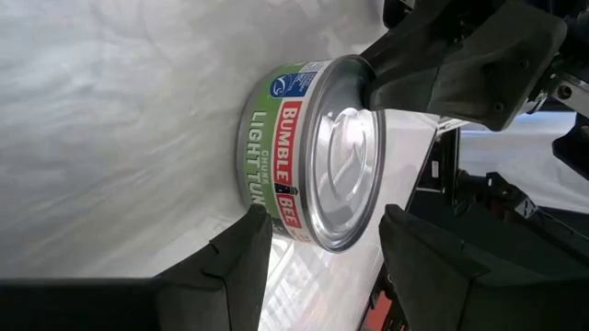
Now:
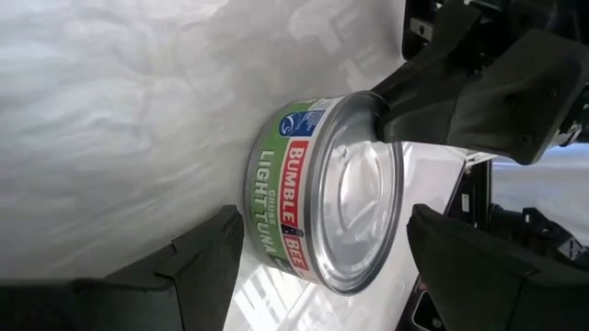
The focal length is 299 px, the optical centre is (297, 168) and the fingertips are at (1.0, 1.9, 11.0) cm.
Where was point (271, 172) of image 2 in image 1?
[264, 132]
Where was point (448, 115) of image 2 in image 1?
[430, 83]
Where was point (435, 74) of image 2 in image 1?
[417, 42]
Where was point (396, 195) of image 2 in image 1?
[379, 155]
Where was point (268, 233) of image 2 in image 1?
[261, 194]
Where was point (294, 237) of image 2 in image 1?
[288, 195]
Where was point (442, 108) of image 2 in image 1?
[425, 76]
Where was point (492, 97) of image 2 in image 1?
[471, 66]
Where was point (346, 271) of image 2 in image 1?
[334, 230]
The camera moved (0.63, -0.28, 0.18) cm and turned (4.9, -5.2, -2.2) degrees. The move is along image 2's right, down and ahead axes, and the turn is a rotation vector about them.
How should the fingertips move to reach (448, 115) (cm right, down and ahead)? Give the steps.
Match in image 1: (430, 83)
Lens distortion: small, but there's too little parallax to triangulate reliably
Depth: about 12.5 cm
Right of the camera = (x - centre x) * depth / focal length = (448 - 297) * 12.5 / 299 = 6.3 cm
Down from the camera = (y - centre y) * depth / focal length = (115 - 168) * 12.5 / 299 = -2.2 cm
From the fingertips = (right, down, depth) - fingertips = (6.3, -2.2, 12.5) - (1.0, 1.9, 11.0) = (5.3, -4.1, 1.5) cm
Would closing now pinch that exact spot? no
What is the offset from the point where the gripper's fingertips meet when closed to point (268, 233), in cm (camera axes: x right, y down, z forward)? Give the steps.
Match in image 1: (261, 194)
Lens distortion: small
Without the rotation = (261, 194) rotated by (-4.9, 5.2, 2.2) degrees = (287, 219)
Parallax in x = 287 - 268 = 19 px
Pixels from centre = 287 - 297 = -10 px
Depth = (focal length * move right - pixels from centre * move ahead) / parallax = (299 * 0.63 - (-10) * 0.18) / 19 = (188.37 - (-1.8)) / 19 = 190.17 / 19 = 10.0 cm
Right of the camera = (x - centre x) * depth / focal length = (268 - 297) * 10.0 / 299 = -1.0 cm
Down from the camera = (y - centre y) * depth / focal length = (233 - 168) * 10.0 / 299 = 2.2 cm
From the fingertips = (right, down, depth) - fingertips = (-1.0, 2.2, 10.0) - (1.0, 1.9, 11.0) = (-2.0, 0.3, -1.0) cm
Would closing now pinch that exact spot? yes
